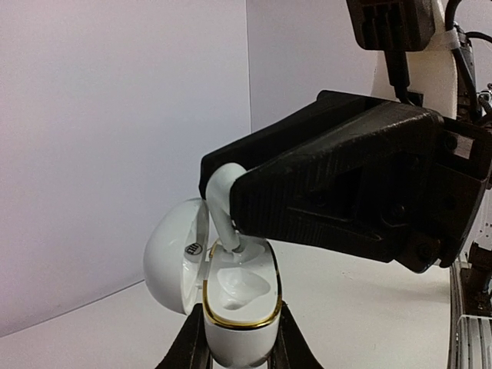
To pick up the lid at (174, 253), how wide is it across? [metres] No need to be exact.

0.02 m

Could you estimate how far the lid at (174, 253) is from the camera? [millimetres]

79 mm

